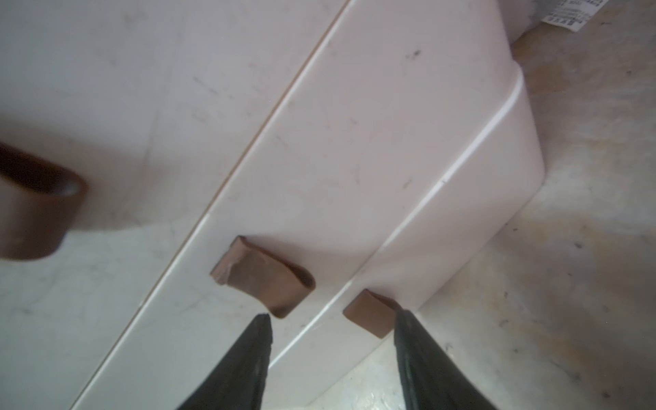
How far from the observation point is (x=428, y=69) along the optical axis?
0.07m

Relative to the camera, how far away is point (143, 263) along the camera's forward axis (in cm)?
7.6

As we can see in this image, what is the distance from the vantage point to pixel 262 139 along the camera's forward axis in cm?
6.6

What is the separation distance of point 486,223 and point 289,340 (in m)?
0.13

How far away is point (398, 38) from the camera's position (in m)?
0.06

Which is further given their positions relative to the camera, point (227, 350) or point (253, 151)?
point (227, 350)

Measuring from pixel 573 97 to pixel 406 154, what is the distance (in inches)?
6.16

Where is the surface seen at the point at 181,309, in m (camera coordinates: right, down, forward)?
(-0.058, 0.039, 0.090)

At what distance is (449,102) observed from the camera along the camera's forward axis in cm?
8.0

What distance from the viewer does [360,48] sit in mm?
61

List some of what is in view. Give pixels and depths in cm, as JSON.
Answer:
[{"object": "white cabinet", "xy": [354, 141], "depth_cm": 7.6}]

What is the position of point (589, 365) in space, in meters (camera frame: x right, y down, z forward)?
(0.118, 0.070, 0.104)

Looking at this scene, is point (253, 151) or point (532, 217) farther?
point (532, 217)

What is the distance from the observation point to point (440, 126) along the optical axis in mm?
85

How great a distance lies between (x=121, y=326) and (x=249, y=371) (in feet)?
0.18

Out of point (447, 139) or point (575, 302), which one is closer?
point (447, 139)

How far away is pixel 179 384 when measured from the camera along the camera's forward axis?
0.11 metres

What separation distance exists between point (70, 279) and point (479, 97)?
14.6 centimetres
